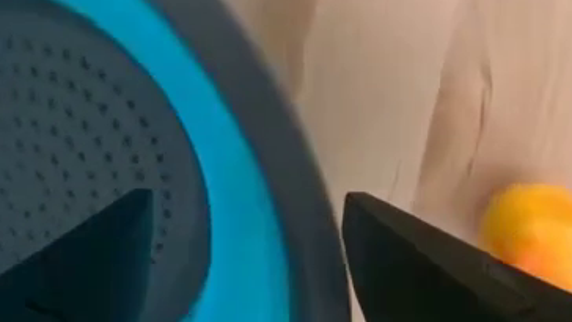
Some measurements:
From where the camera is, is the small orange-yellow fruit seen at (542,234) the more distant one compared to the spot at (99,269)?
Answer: Yes
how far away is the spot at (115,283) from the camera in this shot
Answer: The camera is 7.6cm from the spot at (115,283).
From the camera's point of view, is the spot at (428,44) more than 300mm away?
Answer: No
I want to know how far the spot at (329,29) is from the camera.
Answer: Maybe 15.6cm.
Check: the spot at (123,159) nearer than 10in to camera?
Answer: Yes
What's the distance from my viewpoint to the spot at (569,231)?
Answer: Estimated at 15.1cm.
